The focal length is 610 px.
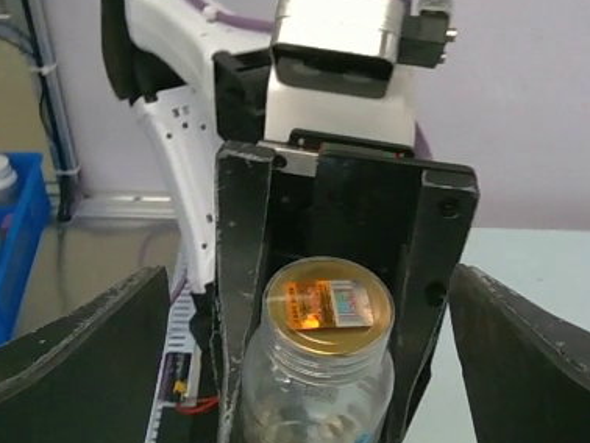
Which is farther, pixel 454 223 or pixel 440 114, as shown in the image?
pixel 440 114

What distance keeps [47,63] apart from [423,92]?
0.488m

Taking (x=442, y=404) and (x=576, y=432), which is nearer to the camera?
(x=576, y=432)

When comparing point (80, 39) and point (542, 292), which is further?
point (542, 292)

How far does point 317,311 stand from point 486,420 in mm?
69

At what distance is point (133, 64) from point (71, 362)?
0.496 meters

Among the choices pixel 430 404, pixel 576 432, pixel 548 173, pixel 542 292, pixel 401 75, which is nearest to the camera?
pixel 576 432

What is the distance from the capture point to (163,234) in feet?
2.869

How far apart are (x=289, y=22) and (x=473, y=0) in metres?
0.622

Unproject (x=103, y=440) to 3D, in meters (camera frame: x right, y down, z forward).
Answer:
(-0.032, 0.037, 0.104)

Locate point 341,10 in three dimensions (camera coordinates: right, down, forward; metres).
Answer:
(0.015, -0.068, 0.195)

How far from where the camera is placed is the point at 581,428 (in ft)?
0.252

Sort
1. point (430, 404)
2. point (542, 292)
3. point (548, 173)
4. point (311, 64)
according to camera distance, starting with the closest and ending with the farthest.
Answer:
1. point (311, 64)
2. point (430, 404)
3. point (542, 292)
4. point (548, 173)

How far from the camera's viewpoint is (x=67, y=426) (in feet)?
0.296

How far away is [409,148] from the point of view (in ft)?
0.779

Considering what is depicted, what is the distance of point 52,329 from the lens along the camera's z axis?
10.2 centimetres

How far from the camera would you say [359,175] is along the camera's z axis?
23.3 centimetres

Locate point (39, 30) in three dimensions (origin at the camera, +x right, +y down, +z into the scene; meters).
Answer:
(-0.307, -0.231, 0.735)

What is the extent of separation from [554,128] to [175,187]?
1.864 ft

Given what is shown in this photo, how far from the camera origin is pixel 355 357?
0.171 metres

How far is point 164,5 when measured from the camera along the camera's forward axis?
0.463m

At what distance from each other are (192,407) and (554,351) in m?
0.609

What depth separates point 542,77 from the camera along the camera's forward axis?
807 millimetres
